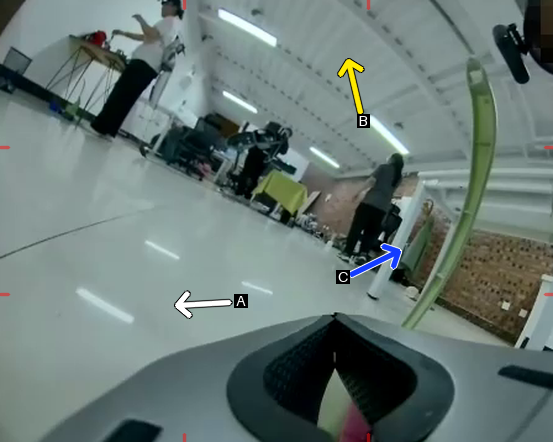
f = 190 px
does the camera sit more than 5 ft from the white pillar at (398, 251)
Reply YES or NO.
NO.
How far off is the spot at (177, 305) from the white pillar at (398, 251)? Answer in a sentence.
It comes to 3.1 ft.
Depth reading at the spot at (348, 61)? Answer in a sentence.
The spot at (348, 61) sits about 7.8 ft away.
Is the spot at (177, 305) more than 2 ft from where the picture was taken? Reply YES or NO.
NO.
